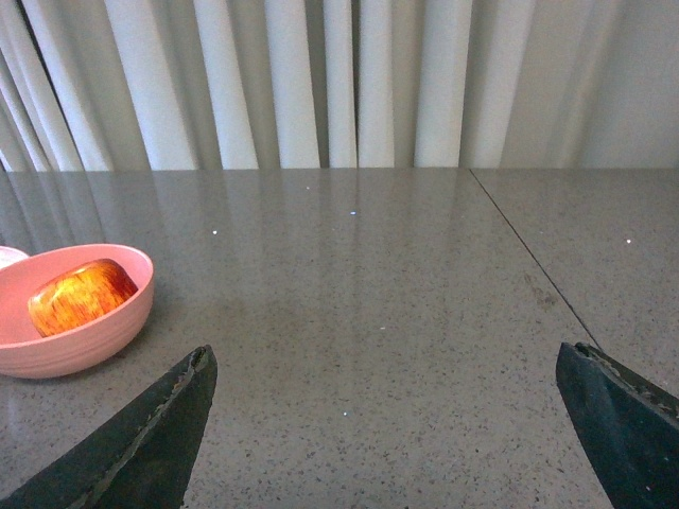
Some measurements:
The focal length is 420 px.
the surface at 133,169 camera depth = 72.2 centimeters
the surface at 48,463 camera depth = 24.3 centimeters
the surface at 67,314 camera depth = 29.0 centimeters
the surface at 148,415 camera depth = 7.3 centimeters
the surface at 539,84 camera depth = 64.9 centimeters
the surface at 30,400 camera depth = 28.3 centimeters
